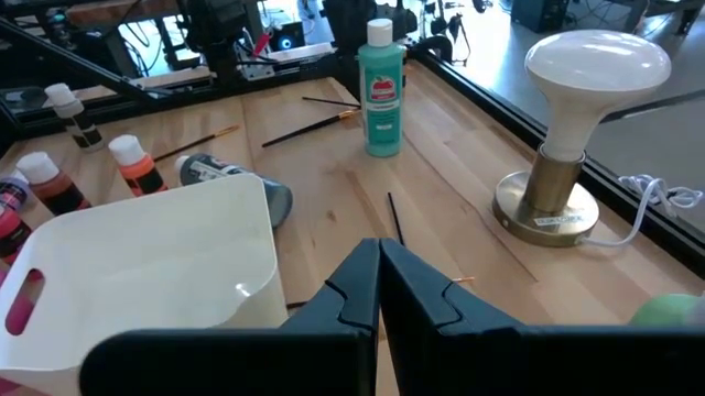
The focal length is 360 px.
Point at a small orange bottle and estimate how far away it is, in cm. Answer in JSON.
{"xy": [140, 175], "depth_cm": 37.6}
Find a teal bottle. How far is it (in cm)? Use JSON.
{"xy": [380, 53], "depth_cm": 38.9}
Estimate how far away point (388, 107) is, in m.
0.425
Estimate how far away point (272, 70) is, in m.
0.671
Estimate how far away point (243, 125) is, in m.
0.566
